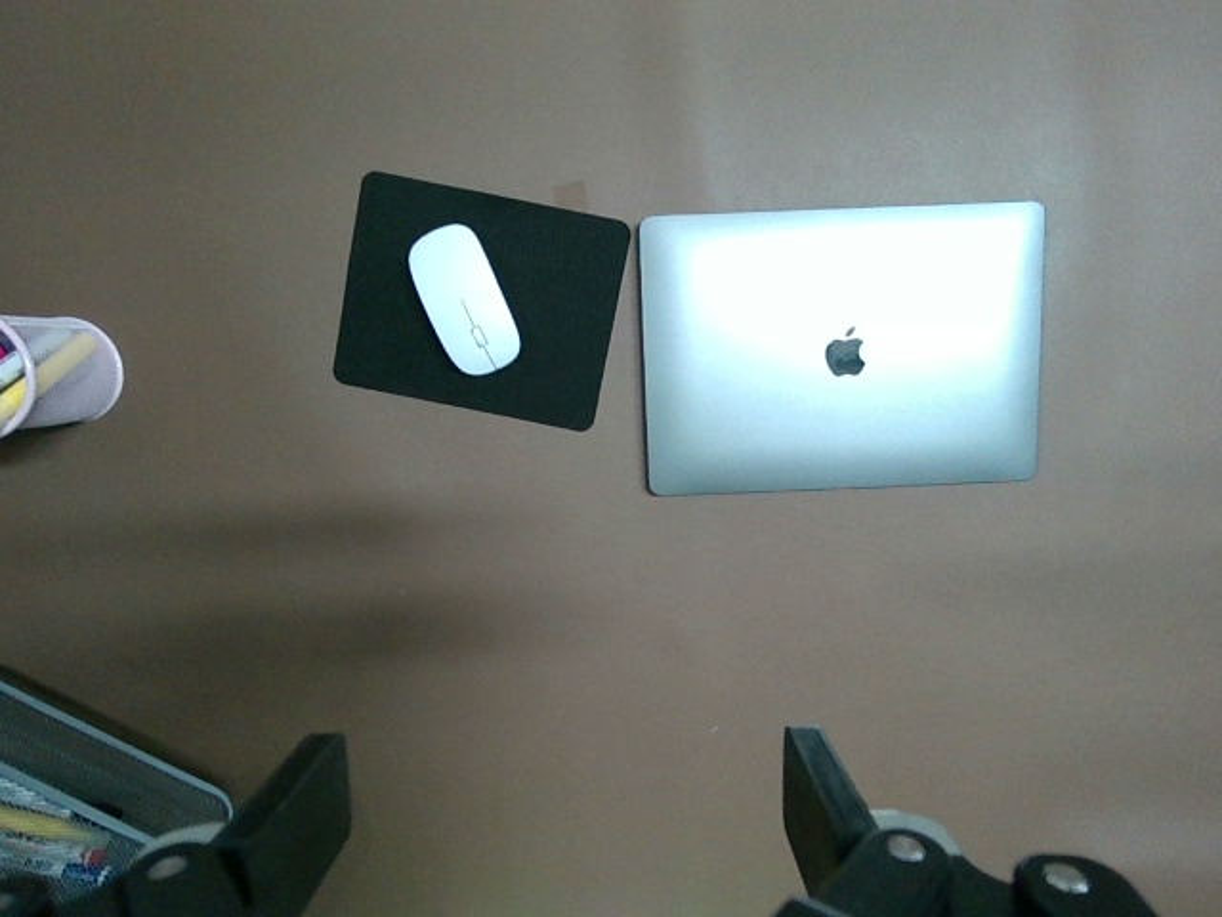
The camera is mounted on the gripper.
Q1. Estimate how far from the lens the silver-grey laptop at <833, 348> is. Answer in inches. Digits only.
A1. 22.1

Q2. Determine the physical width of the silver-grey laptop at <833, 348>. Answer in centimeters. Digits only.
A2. 20.8

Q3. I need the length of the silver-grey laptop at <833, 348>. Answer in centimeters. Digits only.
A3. 30.3

